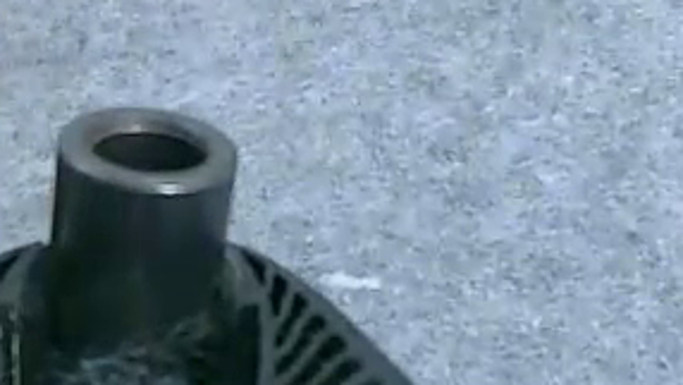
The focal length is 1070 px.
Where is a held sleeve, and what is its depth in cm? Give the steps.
Location: (144, 259)
Endpoints: (45, 269), (233, 313)
Size in the image = √((233 − 45)² + (313 − 269)²) = 193 px
True size ≈ 2.0 cm
Distance from the camera = focal length × true size / size in the image = 1070 × 2.0 / 193 = 11.1 cm
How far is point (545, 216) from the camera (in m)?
0.244
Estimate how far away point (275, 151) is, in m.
0.259
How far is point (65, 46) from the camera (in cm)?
28.3
